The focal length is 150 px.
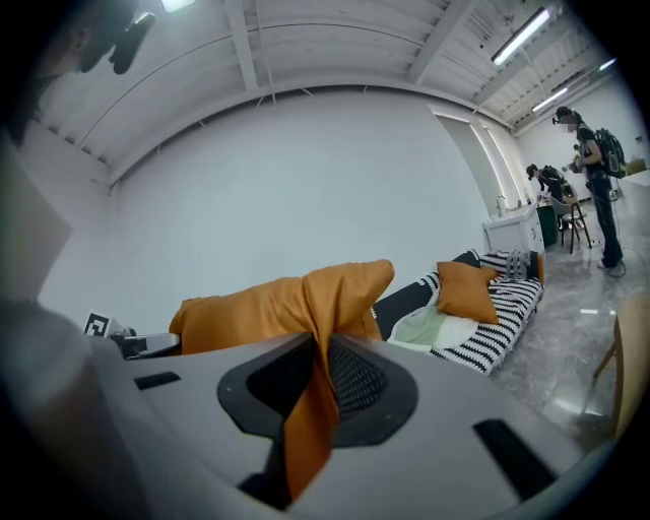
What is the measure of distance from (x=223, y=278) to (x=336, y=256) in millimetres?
764

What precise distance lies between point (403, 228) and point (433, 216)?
1.180 ft

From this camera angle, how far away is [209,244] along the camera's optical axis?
0.897 metres

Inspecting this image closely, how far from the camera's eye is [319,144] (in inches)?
43.00

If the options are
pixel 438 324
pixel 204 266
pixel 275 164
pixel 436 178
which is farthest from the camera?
pixel 436 178

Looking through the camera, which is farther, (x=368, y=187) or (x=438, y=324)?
(x=368, y=187)

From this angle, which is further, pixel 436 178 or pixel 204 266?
pixel 436 178

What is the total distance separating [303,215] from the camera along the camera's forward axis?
1012mm

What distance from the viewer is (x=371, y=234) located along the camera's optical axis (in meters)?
1.071

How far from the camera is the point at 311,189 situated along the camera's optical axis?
1.042 meters

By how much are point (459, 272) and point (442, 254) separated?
34.8 centimetres

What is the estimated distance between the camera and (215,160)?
3.086 feet

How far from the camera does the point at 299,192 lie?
1.026 meters

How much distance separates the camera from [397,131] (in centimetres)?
122.3

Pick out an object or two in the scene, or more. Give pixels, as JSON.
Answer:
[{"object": "pillow", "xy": [310, 407]}]

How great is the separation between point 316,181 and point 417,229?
88.5 centimetres

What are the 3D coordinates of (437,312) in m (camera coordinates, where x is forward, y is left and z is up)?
(0.808, -0.697, -0.345)

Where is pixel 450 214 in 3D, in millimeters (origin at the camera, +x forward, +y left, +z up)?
(1201, -1187, 404)
